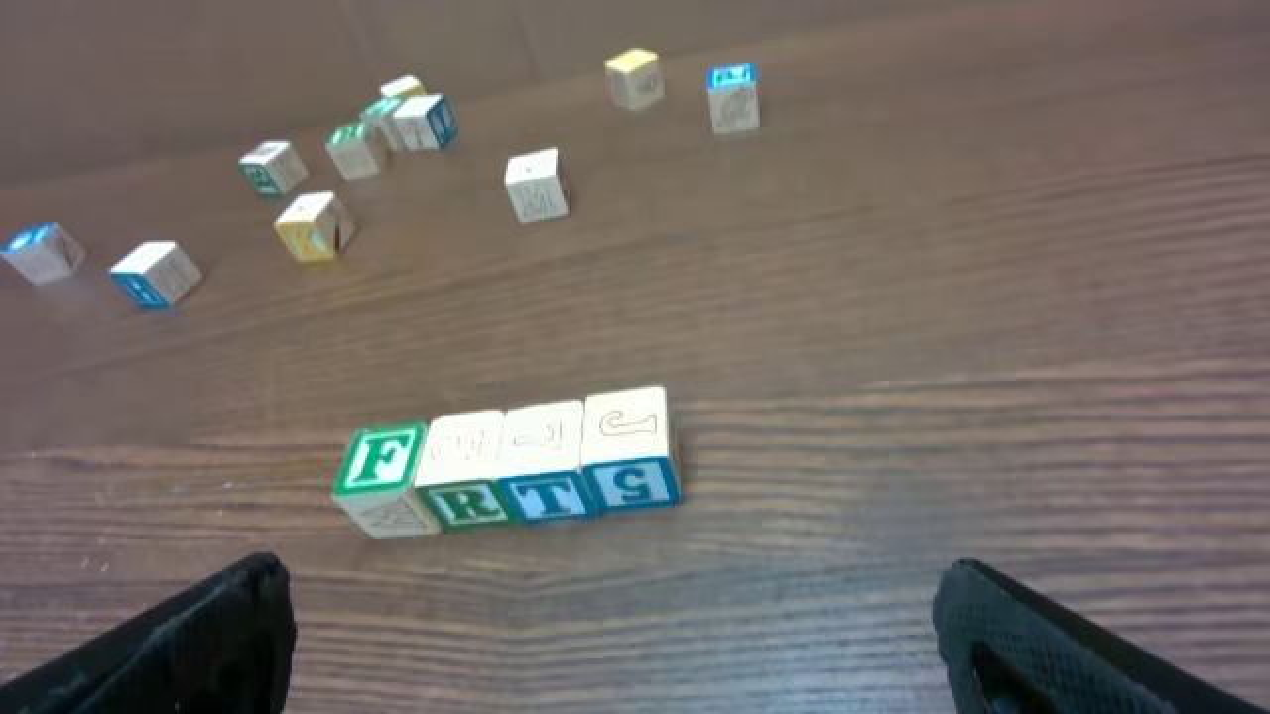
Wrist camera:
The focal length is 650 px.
Measured from the camera, the cream cube located at (536, 177) is 36.3 cm away.
A grasp on the cream cube located at (536, 177) requires a jaw opening of about 3.3 cm.
